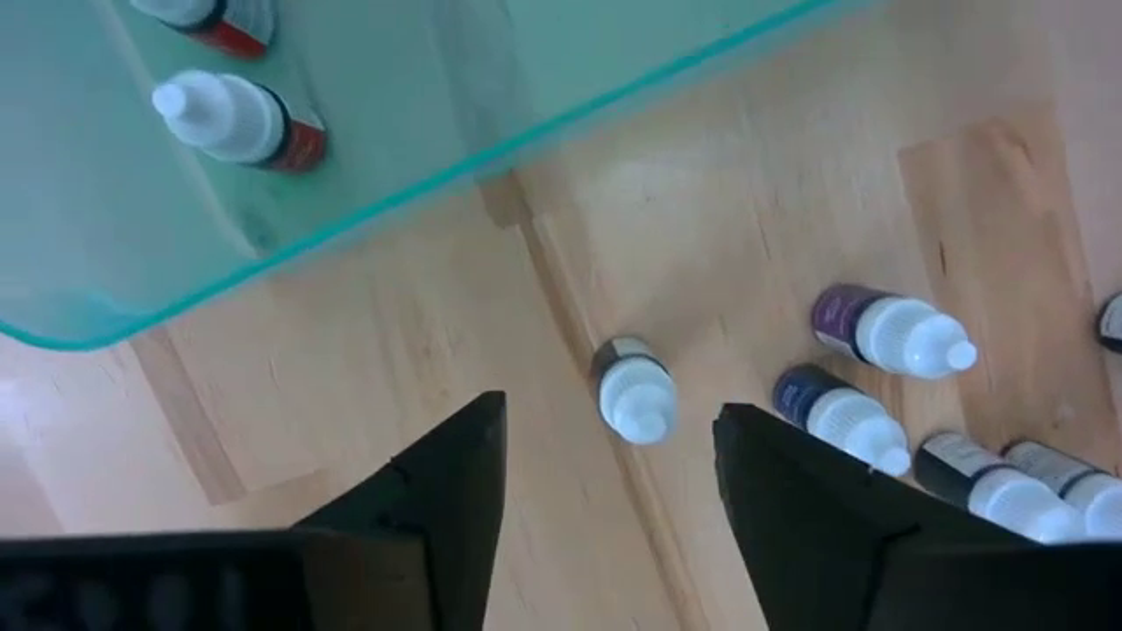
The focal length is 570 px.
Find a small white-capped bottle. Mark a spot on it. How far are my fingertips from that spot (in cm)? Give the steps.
Where the fingertips would meet: at (618, 420), depth ~ 11.0 cm
Small white-capped bottle: at (628, 370), depth ~ 13.0 cm
Ahead = object depth - fingertip depth = 13.0 - 11.0 = 2.0 cm
Right of the fingertips ~ 0.4 cm
Down from the fingertips ~ -0.8 cm
Distance = sqrt(ahead**2 + right**2 + down**2) = sqrt(2.0**2 + 0.4**2 + (-0.8)**2) = 2.2 cm
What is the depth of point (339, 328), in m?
0.159
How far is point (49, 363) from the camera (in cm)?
15.9
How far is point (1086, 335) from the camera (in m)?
0.163
